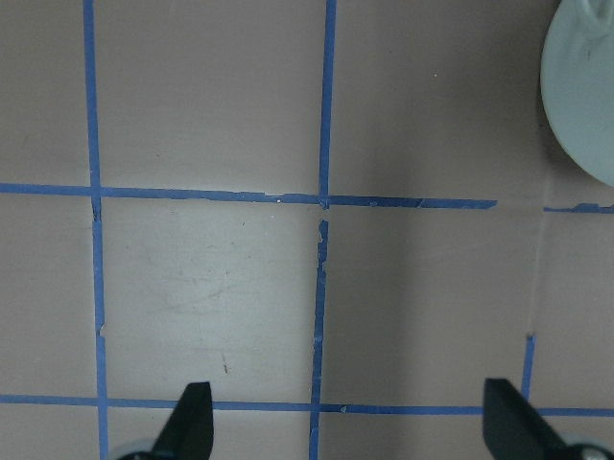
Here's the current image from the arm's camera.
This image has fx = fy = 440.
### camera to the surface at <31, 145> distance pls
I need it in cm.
45

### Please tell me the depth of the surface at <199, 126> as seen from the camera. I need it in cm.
45

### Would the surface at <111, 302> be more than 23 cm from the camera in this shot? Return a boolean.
true

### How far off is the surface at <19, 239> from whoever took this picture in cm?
47

